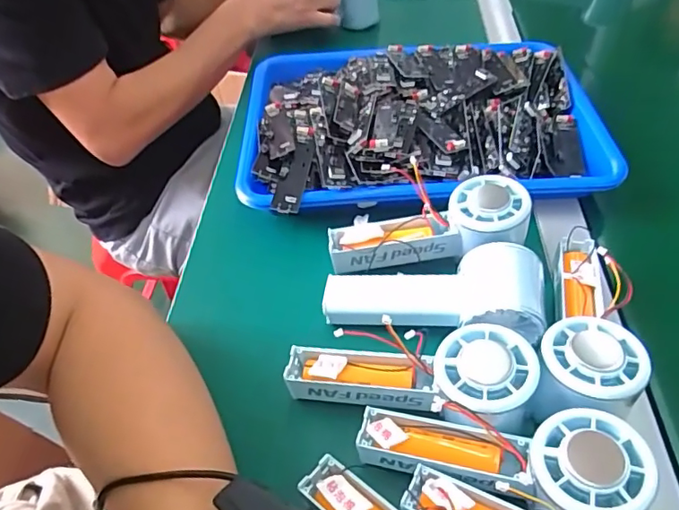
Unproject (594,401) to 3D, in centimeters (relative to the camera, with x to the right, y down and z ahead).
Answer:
(13.6, 7.8, 27.5)

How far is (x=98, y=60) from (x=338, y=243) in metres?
0.414

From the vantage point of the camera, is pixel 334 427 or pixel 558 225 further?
pixel 558 225

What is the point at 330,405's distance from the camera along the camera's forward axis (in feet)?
1.134

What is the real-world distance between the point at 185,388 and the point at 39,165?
0.634 metres

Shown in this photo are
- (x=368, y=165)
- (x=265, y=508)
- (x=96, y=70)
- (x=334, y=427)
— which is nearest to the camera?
(x=265, y=508)

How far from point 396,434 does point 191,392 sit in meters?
0.119

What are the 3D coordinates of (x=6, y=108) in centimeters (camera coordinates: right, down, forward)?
(-43.5, -18.9, 71.9)

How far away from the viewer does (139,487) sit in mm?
253

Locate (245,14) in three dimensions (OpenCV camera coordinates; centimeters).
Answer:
(-11.5, -29.7, 68.4)

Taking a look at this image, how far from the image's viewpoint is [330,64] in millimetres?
619

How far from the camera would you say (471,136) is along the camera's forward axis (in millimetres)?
483

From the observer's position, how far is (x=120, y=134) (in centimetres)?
66.6

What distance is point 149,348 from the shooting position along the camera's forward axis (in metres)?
0.303

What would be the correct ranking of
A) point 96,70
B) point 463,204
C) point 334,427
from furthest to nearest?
1. point 96,70
2. point 463,204
3. point 334,427

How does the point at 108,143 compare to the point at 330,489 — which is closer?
the point at 330,489

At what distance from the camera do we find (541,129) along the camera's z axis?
1.692 feet

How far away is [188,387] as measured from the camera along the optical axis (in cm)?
30.1

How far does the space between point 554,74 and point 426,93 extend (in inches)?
6.05

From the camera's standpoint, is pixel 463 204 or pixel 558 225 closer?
pixel 463 204

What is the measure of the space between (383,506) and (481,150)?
0.323 metres

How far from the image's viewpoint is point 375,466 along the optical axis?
307 mm

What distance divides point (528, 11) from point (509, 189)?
2.202ft
